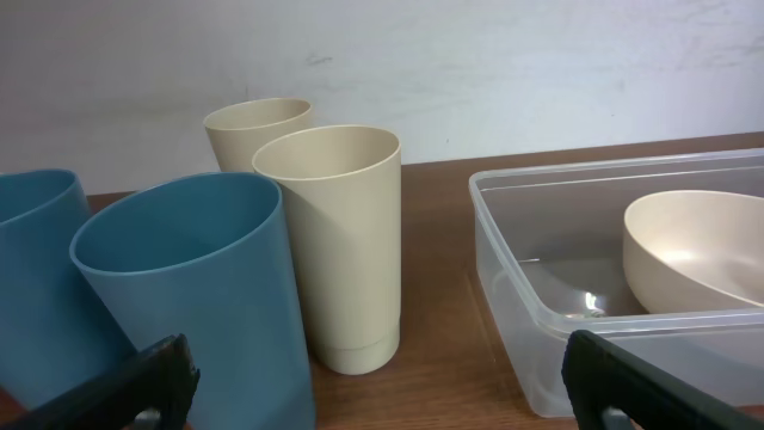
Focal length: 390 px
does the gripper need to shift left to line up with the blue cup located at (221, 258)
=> Yes
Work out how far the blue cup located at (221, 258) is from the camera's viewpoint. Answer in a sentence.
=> In camera coordinates, the blue cup located at (221, 258) has a depth of 16.3 centimeters.
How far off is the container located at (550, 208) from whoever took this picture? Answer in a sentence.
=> The z-distance from the camera to the container located at (550, 208) is 36.2 centimeters.
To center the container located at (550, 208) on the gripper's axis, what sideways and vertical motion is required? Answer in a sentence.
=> Move the gripper 15.6 centimeters to the right and 8.1 centimeters down.
